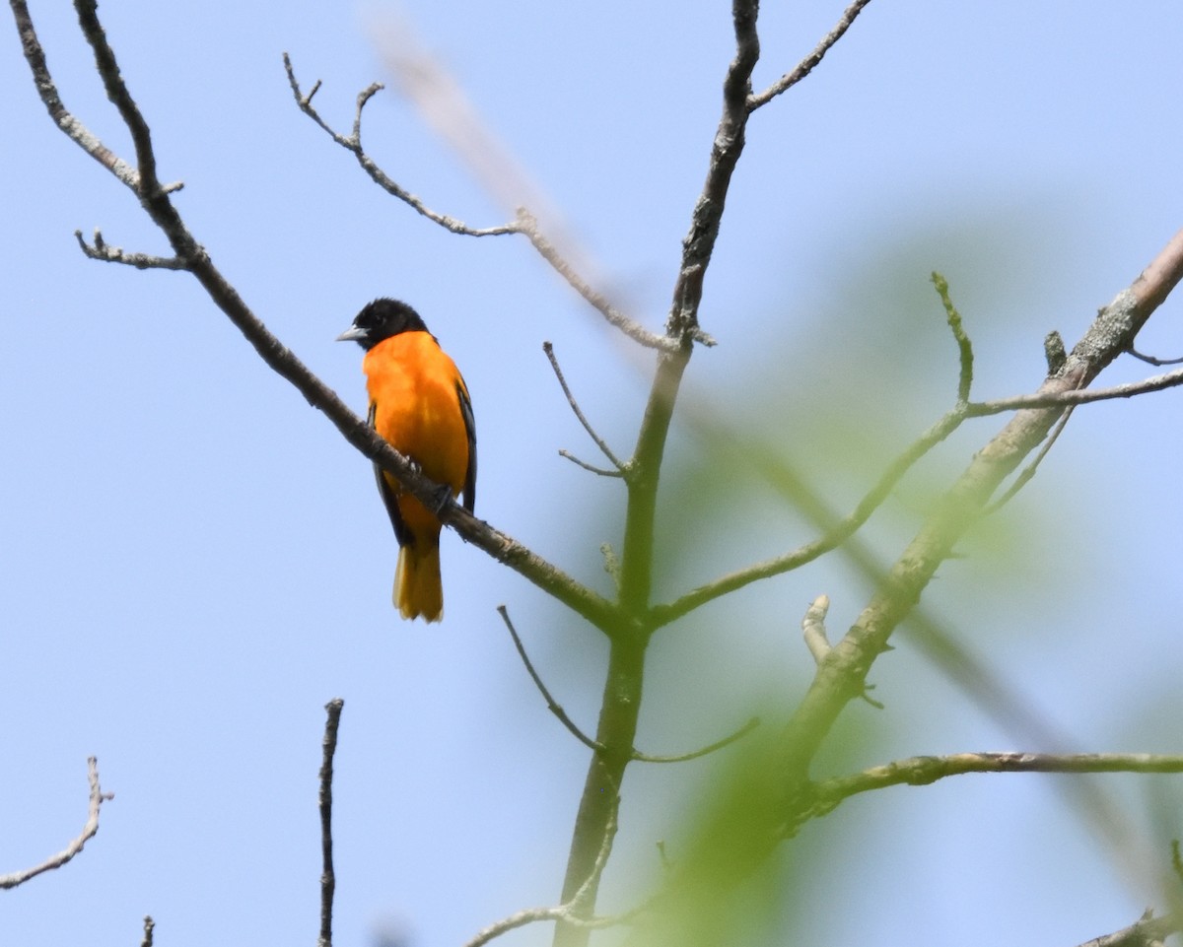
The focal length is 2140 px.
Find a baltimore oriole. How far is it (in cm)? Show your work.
Location: (415, 434)
Endpoints: (398, 302), (434, 621)
Size in the image = √((434 - 398)² + (621 - 302)²) = 321 px
True size ≈ 18.0 cm
Depth = focal length × true size / size in the image = 2140 × 18.0 / 321 = 120.0 cm
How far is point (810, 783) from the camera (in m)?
0.532
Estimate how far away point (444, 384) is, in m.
1.187
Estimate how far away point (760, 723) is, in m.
0.522
